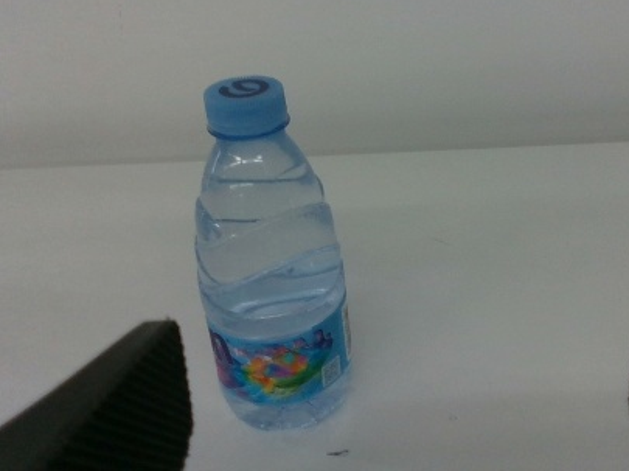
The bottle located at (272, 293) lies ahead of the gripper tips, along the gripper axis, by 0.16 meters.
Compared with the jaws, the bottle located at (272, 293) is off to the left.
